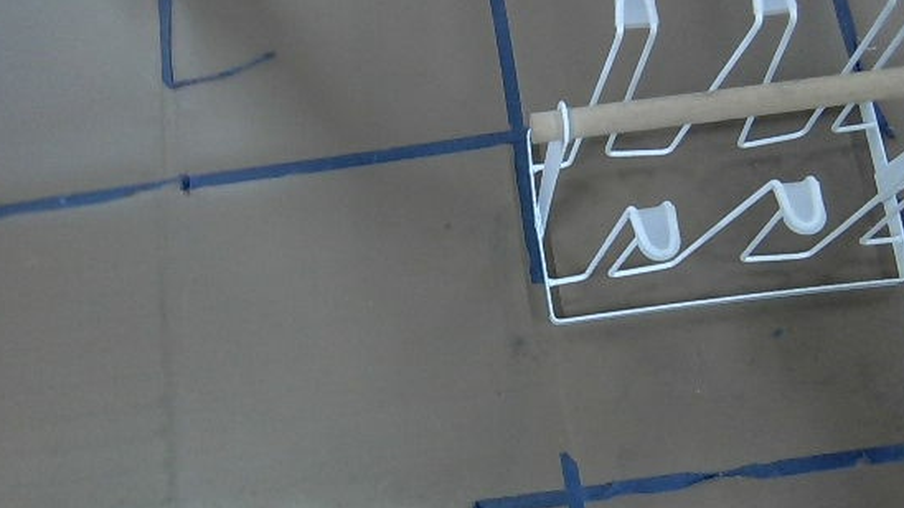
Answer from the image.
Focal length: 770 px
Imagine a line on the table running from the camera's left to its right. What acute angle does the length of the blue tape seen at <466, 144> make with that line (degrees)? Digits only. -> 7
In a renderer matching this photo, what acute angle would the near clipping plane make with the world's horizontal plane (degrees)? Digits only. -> 14
